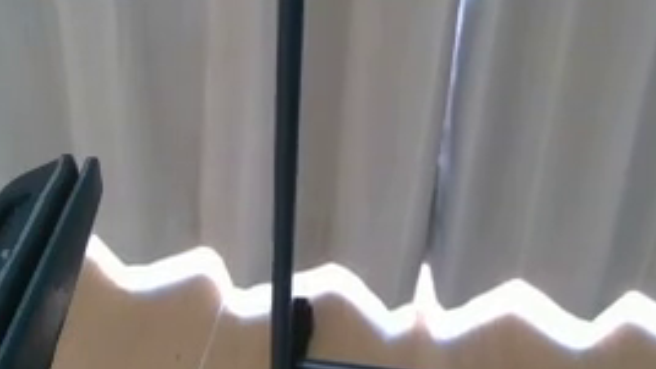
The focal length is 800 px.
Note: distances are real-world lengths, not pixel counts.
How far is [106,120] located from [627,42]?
25.60 inches

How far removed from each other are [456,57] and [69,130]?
519mm

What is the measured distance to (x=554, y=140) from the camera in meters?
0.967

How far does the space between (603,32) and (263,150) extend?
1.401 ft

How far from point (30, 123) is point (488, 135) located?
0.597 m

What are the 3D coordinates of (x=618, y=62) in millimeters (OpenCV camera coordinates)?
(324, -137, 897)

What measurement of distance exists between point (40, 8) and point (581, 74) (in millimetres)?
648

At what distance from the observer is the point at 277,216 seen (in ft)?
2.665

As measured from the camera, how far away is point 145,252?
1.143 metres

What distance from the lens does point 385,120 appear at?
0.997 m

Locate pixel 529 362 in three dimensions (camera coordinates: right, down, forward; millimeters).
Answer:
(265, 235, 1040)

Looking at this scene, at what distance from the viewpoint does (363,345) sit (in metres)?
1.057

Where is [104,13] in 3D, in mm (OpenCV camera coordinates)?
(-271, -206, 965)

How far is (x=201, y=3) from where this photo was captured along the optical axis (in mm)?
948

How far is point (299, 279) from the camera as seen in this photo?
3.699 feet

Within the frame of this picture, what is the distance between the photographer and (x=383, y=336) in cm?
107.8

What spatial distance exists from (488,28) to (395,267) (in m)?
0.355

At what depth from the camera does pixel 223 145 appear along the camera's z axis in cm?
104.5
